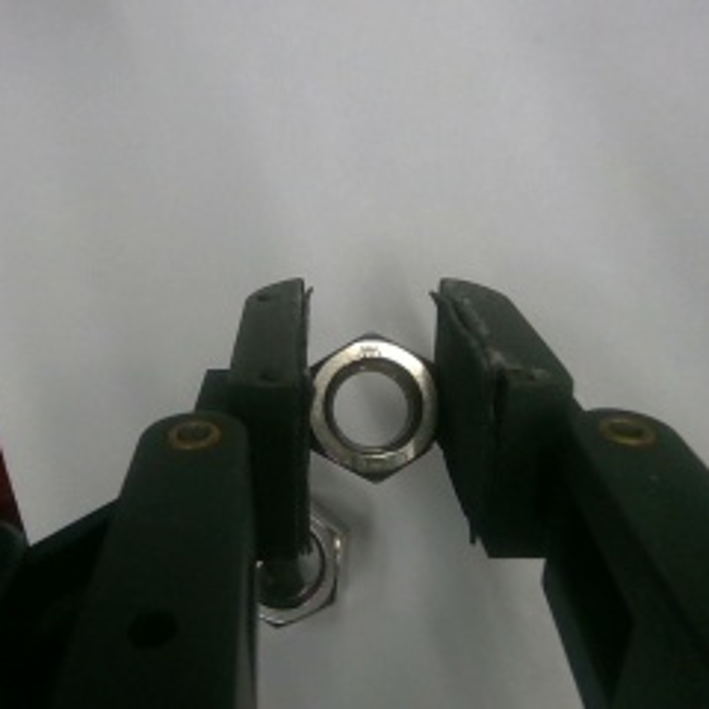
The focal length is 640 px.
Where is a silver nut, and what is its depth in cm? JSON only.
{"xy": [299, 583], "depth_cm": 11.0}
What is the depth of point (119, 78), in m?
0.145
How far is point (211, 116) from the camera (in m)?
0.140
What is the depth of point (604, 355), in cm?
12.0
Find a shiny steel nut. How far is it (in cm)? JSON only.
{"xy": [367, 355], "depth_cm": 9.3}
